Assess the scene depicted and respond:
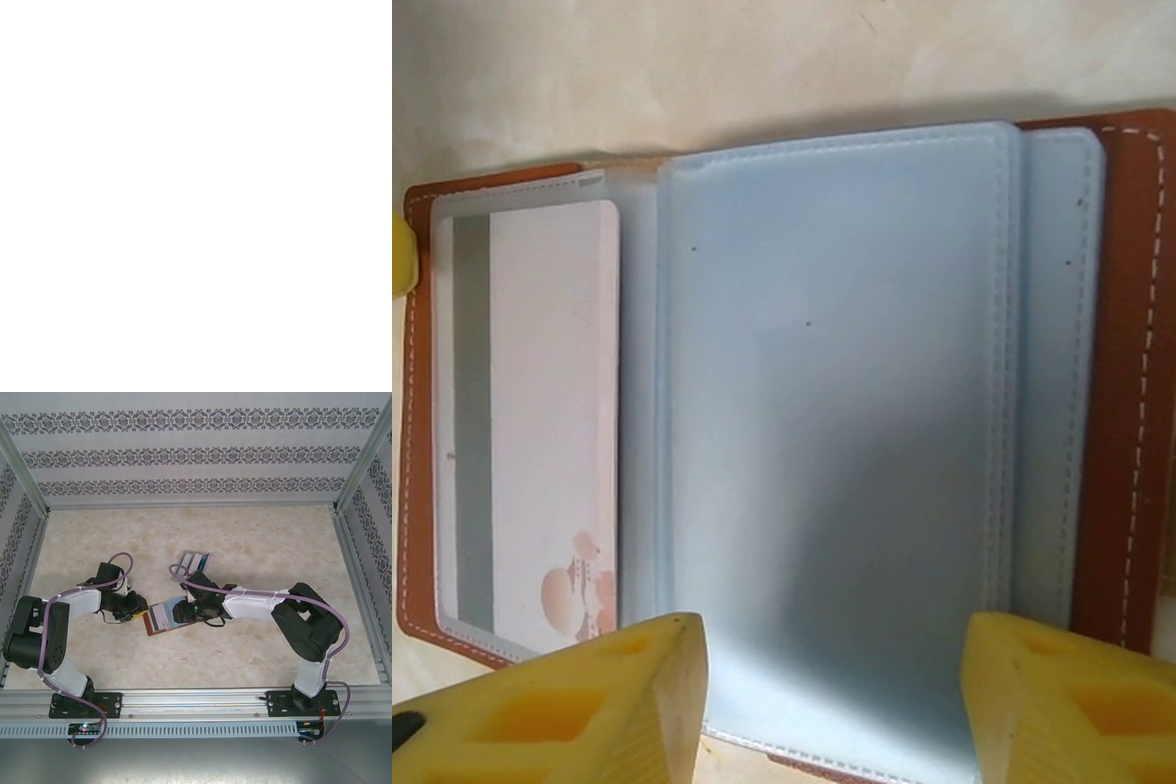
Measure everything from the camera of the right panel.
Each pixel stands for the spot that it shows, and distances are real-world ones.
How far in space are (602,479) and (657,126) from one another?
0.065m

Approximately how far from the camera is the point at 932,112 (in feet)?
0.311

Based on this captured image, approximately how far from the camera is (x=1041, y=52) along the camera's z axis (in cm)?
8.7

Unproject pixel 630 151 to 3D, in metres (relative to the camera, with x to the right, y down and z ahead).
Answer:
(-0.029, -0.045, 0.124)

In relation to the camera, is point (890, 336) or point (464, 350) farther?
point (464, 350)

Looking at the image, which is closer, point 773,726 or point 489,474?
point 773,726

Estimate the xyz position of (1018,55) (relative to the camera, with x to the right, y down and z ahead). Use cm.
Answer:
(3.3, -4.7, 8.8)

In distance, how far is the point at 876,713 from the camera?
0.097 meters

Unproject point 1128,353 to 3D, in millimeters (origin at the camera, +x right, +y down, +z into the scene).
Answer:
(44, -5, 81)

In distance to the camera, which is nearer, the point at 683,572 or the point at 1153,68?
the point at 1153,68

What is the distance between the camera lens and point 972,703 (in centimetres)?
8.8

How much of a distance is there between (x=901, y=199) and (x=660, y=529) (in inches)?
2.64

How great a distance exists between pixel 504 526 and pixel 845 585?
7.6 centimetres

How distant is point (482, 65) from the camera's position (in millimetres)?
143

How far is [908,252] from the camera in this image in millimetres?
88

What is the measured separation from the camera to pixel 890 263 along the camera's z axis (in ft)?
0.294

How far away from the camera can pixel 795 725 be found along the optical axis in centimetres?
10.4

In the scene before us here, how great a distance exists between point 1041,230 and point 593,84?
0.300ft

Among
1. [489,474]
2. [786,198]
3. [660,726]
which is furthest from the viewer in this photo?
[489,474]

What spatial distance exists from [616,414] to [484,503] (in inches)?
1.68

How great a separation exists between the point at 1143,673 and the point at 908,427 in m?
0.041

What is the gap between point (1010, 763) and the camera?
0.072 m

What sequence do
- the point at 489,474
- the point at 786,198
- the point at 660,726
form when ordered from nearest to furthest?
the point at 660,726 → the point at 786,198 → the point at 489,474
